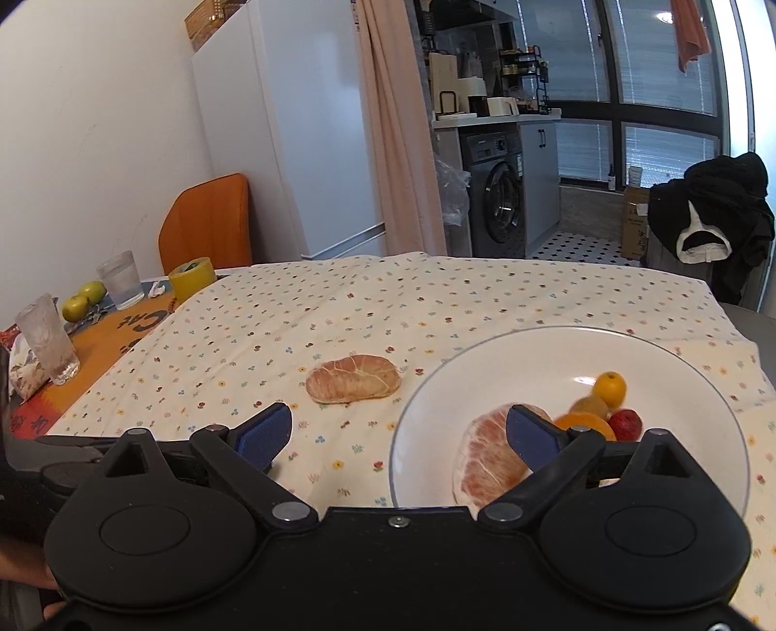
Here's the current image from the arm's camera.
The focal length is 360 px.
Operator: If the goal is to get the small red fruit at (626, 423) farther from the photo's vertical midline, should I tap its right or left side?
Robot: left
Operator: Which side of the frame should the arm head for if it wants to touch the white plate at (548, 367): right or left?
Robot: right
